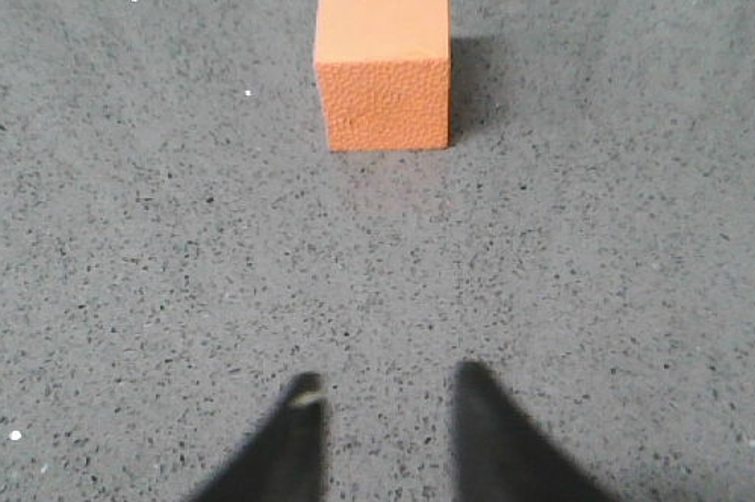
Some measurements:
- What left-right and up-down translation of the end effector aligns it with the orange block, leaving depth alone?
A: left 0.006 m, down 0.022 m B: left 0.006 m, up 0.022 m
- B: left 0.006 m, up 0.022 m
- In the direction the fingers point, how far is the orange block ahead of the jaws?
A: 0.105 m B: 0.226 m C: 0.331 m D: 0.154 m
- B: 0.226 m
